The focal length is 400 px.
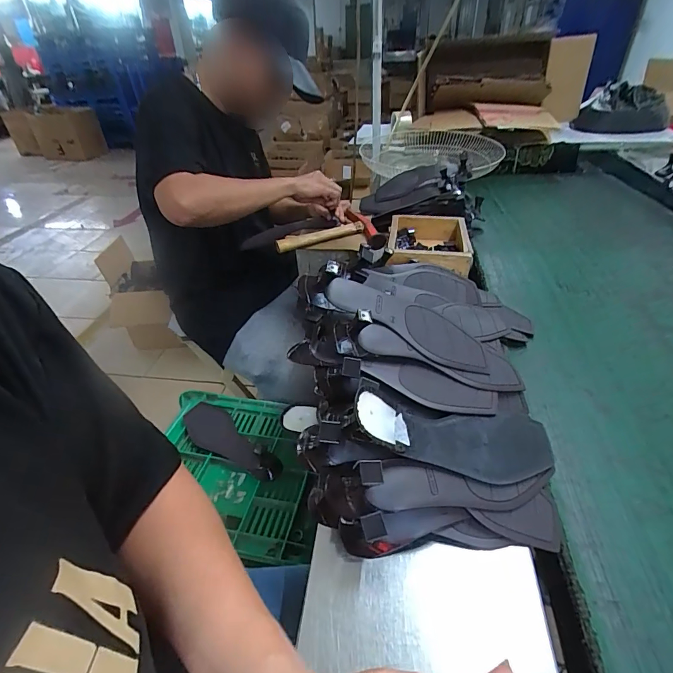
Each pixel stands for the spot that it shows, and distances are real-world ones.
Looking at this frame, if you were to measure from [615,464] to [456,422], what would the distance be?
20.3 centimetres

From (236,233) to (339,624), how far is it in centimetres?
90.7

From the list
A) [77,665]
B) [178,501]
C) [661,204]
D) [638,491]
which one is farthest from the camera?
[661,204]

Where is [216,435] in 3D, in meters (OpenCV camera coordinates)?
(-0.232, 0.190, 0.766)

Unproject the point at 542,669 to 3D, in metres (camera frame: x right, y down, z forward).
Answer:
(0.156, 0.252, 0.301)

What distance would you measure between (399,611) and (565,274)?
27.63 inches

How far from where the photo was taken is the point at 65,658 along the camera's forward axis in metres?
0.155

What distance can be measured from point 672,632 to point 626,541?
0.073m

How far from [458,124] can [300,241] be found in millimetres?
971

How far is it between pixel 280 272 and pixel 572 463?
77.1 cm

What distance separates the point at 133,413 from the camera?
29.1cm

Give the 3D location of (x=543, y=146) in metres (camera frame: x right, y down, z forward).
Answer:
(0.755, -0.695, 1.451)

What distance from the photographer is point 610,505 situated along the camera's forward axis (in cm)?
41.3

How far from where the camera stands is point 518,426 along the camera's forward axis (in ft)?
1.434

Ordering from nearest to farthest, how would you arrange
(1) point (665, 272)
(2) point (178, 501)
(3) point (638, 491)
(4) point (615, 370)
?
(2) point (178, 501) < (3) point (638, 491) < (4) point (615, 370) < (1) point (665, 272)

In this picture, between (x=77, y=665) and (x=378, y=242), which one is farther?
(x=378, y=242)

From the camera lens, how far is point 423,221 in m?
0.858

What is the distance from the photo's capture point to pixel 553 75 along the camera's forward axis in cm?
156.7

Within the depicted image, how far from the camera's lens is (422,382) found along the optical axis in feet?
1.431

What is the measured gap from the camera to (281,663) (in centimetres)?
22.1

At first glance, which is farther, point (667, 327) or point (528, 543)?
point (667, 327)

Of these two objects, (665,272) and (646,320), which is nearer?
(646,320)

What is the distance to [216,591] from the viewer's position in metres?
0.256
